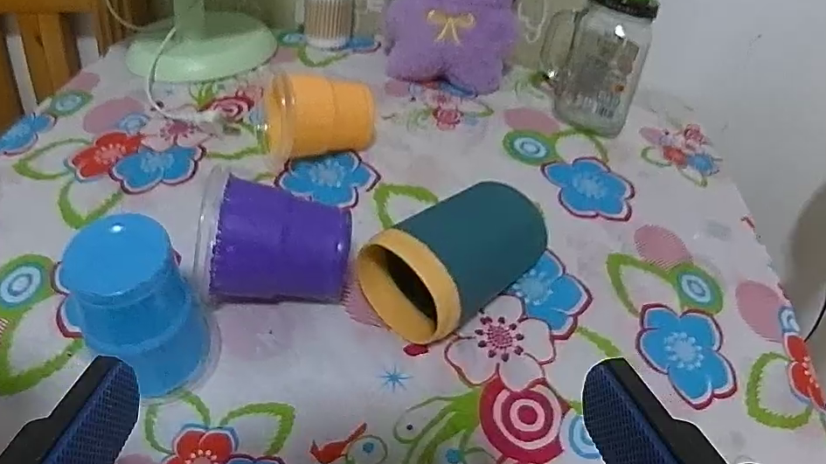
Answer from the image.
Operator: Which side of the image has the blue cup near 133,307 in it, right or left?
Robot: Left
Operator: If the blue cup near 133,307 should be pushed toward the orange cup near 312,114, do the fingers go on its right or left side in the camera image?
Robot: Left
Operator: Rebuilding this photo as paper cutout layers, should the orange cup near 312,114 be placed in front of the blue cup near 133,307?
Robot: No
